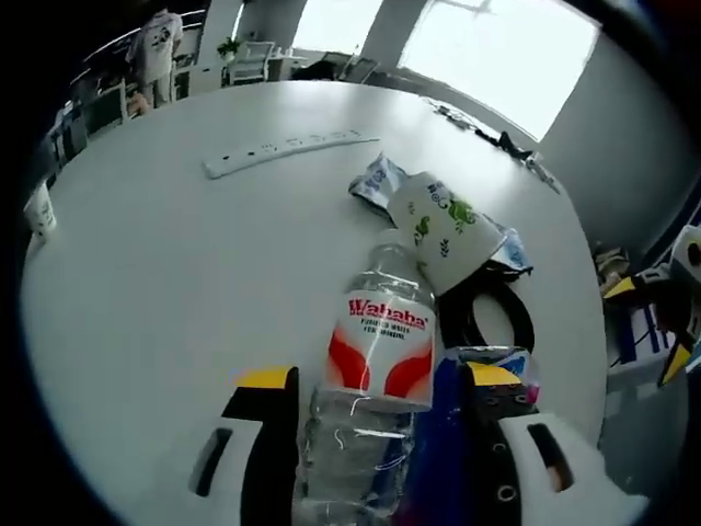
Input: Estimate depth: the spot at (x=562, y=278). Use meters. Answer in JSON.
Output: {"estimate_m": 0.291}
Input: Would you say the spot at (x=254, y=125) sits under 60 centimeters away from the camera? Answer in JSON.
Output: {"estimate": true}
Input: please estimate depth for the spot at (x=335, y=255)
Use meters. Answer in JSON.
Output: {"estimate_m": 0.183}
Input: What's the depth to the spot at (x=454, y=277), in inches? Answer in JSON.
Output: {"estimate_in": 5.9}
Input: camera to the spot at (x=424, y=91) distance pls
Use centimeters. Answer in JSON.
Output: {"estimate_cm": 186.0}
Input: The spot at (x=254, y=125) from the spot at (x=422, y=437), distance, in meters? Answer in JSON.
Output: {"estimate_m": 0.454}
